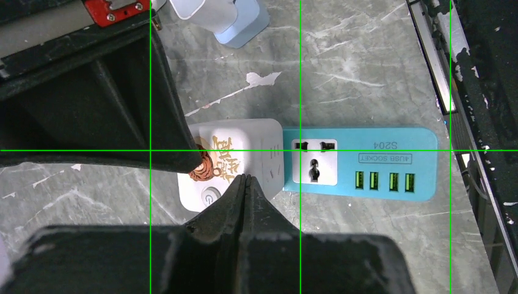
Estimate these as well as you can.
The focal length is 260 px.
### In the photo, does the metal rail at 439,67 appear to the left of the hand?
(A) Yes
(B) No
B

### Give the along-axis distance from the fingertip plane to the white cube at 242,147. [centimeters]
1.4 cm

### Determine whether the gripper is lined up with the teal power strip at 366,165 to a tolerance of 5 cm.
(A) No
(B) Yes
A

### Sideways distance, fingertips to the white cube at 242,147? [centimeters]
Left 0.3 cm

